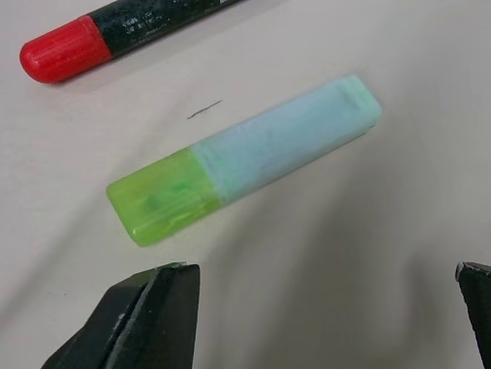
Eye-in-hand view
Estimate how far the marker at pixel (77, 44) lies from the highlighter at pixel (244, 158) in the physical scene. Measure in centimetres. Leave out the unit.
8.0
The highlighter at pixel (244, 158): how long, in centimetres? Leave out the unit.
10.4
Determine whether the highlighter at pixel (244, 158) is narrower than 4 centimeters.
Yes
